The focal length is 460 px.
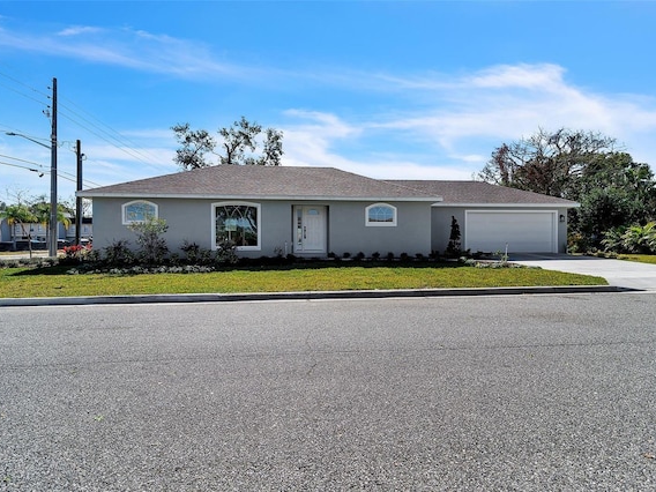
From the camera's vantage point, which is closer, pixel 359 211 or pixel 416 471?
pixel 416 471

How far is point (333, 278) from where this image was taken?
465 inches

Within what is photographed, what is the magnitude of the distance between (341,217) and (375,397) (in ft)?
44.7

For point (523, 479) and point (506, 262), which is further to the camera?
point (506, 262)

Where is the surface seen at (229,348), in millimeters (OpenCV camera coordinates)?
(-1186, 1228, 5574)

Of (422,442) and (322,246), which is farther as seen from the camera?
(322,246)

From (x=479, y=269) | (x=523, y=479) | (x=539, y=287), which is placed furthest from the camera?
(x=479, y=269)

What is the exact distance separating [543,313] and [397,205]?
10168mm

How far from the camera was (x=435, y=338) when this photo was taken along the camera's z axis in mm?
5944

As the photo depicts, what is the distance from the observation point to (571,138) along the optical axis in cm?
3636

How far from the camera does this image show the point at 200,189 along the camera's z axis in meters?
16.4

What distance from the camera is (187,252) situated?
52.6 ft

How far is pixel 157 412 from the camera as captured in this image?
3603 millimetres

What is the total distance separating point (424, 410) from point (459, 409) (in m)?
0.28

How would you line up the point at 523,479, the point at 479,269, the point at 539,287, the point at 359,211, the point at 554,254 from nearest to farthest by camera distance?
1. the point at 523,479
2. the point at 539,287
3. the point at 479,269
4. the point at 359,211
5. the point at 554,254

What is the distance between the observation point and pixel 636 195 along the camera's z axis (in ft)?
97.9

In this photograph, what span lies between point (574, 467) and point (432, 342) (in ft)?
9.95

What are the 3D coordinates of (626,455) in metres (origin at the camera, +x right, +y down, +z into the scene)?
(1.86, 1.31, 2.86)

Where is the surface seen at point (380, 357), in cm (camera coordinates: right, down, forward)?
(58, 123, 511)

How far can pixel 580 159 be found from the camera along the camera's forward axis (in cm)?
3579

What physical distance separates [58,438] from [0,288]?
9.35 meters

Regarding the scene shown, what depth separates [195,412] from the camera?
11.8ft

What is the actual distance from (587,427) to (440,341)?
2594mm
